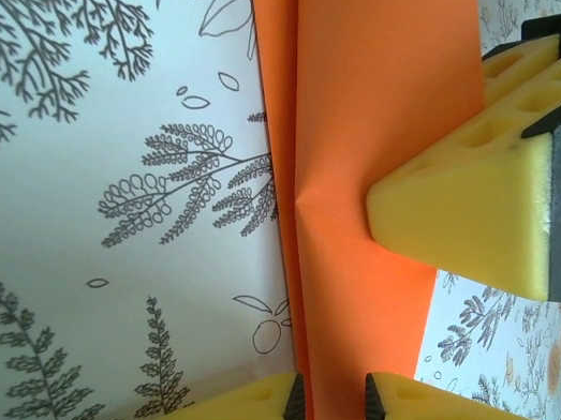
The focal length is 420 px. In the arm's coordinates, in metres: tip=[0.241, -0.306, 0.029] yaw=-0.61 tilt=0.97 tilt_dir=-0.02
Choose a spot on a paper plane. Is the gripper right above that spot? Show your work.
Paper plane: at (357, 140)
Spot straight below the gripper: (301, 381)
Gap right in the picture ≈ 0.005 m
Gap up in the picture ≈ 0.056 m
Picture right, in the arm's axes = (cos(yaw), sin(yaw)) = (cos(-0.61), sin(-0.61)) = (0.820, -0.573)
Picture up, in the arm's axes = (-sin(yaw), cos(yaw)) = (0.573, 0.820)
Move = gap right × picture right + gap up × picture up = 0.005 × (0.820, -0.573) + 0.056 × (0.573, 0.820) = (0.036, 0.043) m
Target = tip + move = (0.241, -0.306) + (0.036, 0.043) = (0.277, -0.263) m
Distance to move = √(0.036² + 0.043²) = 0.056 m
Lined up (within 0.02 m)? 0.056 ≥ 0.02, so no
